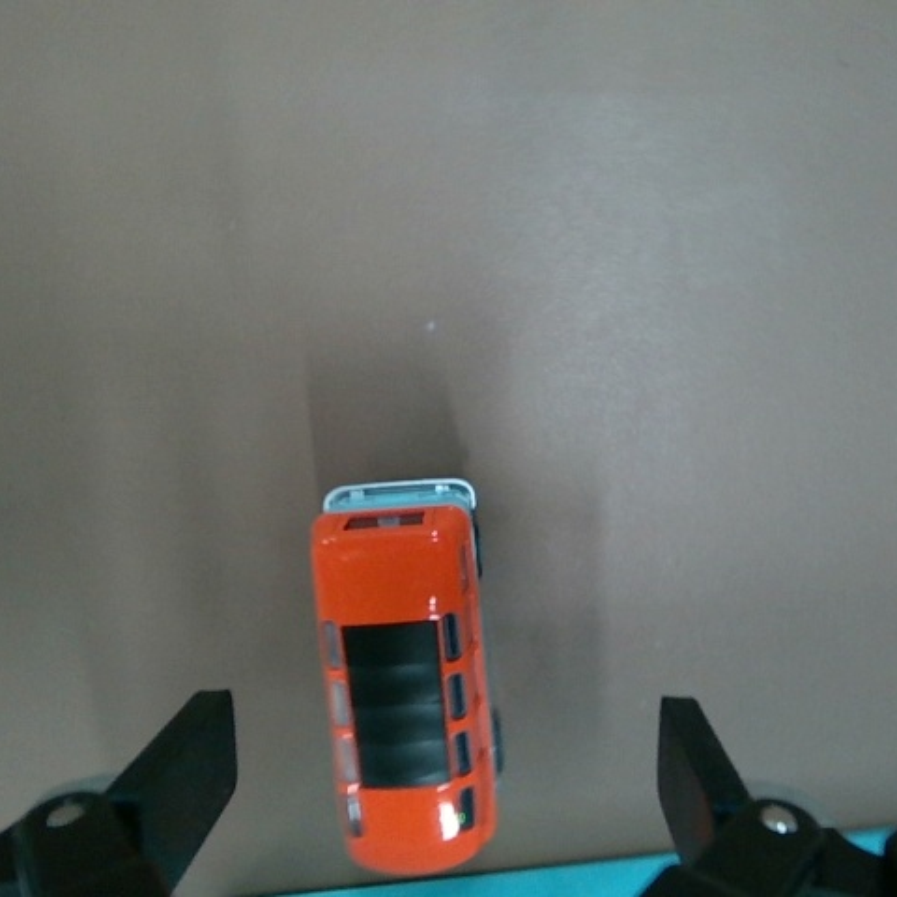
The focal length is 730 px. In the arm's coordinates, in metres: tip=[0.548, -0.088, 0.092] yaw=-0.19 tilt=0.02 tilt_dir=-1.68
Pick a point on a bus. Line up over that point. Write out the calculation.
Bus: at (408, 686)
Where the gripper would land: (461, 650)
Gap right in the image ≈ -0.015 m
Gap up in the image ≈ -0.009 m
Image right, in the arm's axes = (cos(yaw), sin(yaw)) = (cos(-0.19), sin(-0.19)) = (0.982, -0.189)
Image up, in the arm's axes = (-sin(yaw), cos(yaw)) = (0.189, 0.982)
Move = gap right * image right + gap up * image up = -0.015 * (0.982, -0.189) + (-0.009) * (0.189, 0.982) = (-0.016, -0.006) m
Goal = tip + move = (0.548, -0.088) + (-0.016, -0.006) = (0.532, -0.094) m
Distance to move = sqrt((-0.016)^2 + (-0.006)^2) = 0.017 m
Lined up before the move (within 0.02 m)? 0.017 < 0.02, so yes
